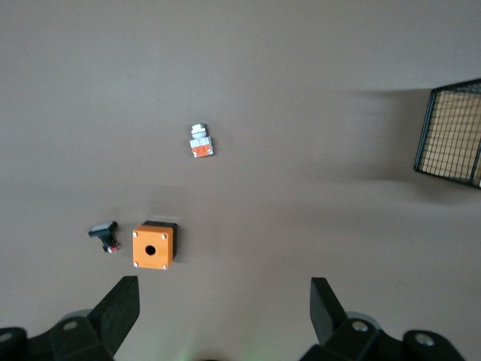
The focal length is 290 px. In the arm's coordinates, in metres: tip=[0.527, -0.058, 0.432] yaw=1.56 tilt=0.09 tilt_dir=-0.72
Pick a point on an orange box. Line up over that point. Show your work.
Orange box: at (154, 240)
Going straight down, the gripper lands at: (250, 179)
Gap right in the picture ≈ -0.189 m
Gap up in the picture ≈ -0.109 m
Picture right, in the arm's axes = (cos(yaw), sin(yaw)) = (cos(1.56), sin(1.56)) = (0.011, 1.000)
Picture up, in the arm's axes = (-sin(yaw), cos(yaw)) = (-1.000, 0.011)
Move = gap right × picture right + gap up × picture up = -0.189 × (0.011, 1.000) + (-0.109) × (-1.000, 0.011) = (0.107, -0.190) m
Target = tip + move = (0.527, -0.058) + (0.107, -0.190) = (0.634, -0.248) m
Distance to move = √(0.107² + (-0.190)²) = 0.218 m
Lined up before the move (within 0.02 m)? 0.218 ≥ 0.02, so no
